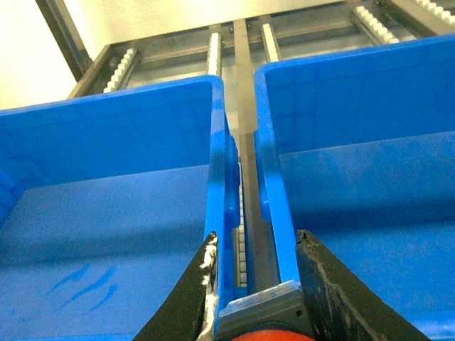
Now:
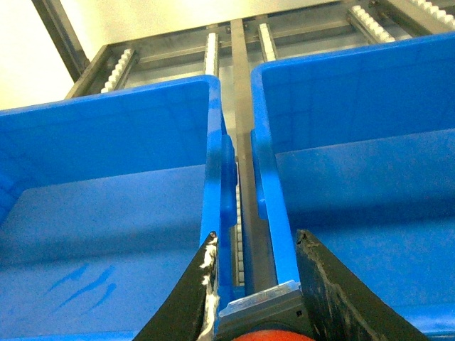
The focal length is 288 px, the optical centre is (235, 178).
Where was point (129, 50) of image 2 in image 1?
[131, 50]
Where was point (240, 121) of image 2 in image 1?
[243, 121]
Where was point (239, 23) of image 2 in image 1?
[242, 23]
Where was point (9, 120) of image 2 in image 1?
[12, 119]
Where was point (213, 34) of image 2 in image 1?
[216, 34]
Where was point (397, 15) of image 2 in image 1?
[401, 15]
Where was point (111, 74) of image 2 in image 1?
[113, 73]
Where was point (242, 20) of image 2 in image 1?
[245, 20]
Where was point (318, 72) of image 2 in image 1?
[322, 73]
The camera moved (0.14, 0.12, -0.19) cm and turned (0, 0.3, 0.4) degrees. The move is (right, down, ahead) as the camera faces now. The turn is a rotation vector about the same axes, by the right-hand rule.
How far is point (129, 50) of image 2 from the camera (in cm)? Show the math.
In image 1: (131, 50)
Lens distortion: small
Without the rotation = (131, 50) rotated by (0, -0.3, -0.4) degrees = (128, 50)
Parallax in x = 128 − 129 = -1 px, too small to triangulate
Depth by eye ≈ 94.8 cm
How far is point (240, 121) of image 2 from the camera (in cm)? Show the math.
In image 1: (243, 121)
Lens distortion: small
Without the rotation = (243, 121) rotated by (0, -0.3, -0.4) degrees = (241, 121)
Parallax in x = 241 − 240 = 1 px, too small to triangulate
Depth by eye ≈ 52.5 cm
